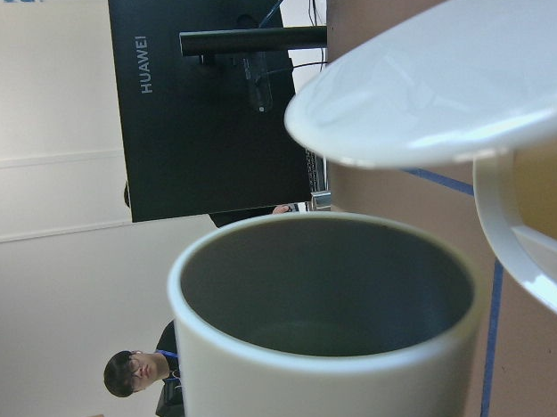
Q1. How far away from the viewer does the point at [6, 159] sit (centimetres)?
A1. It's about 228.2 cm away.

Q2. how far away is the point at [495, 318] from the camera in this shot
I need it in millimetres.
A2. That's 381 mm.

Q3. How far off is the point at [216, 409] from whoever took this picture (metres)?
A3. Approximately 0.097 m.

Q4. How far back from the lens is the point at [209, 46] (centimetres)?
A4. Maybe 69.4 cm.

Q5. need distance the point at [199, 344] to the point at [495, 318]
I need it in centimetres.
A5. That's roughly 37.0 cm.

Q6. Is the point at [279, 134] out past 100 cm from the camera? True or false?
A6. False.

